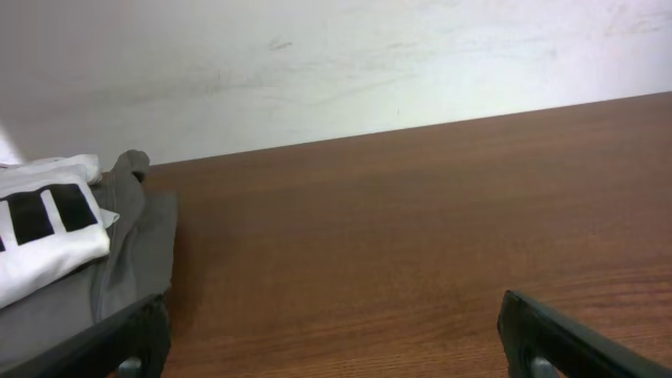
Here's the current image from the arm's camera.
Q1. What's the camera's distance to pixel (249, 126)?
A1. 60.7 cm.

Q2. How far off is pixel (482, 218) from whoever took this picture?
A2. 38.3 cm.

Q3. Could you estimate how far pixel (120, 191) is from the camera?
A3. 37.0 cm.

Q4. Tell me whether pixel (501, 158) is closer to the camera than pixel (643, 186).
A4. No.

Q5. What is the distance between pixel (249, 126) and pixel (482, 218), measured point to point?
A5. 41.7 cm.

